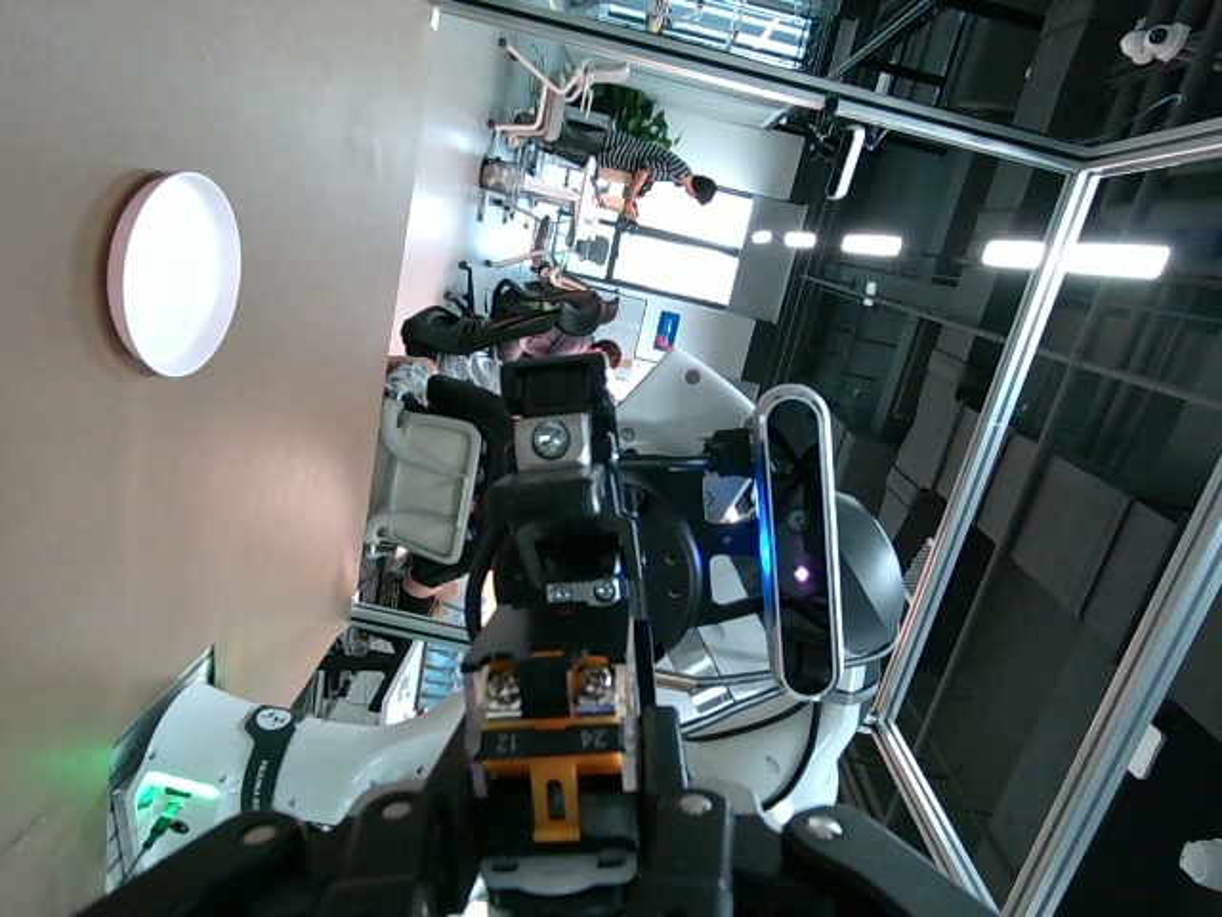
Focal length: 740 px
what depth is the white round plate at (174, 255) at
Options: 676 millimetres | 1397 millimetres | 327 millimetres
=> 676 millimetres
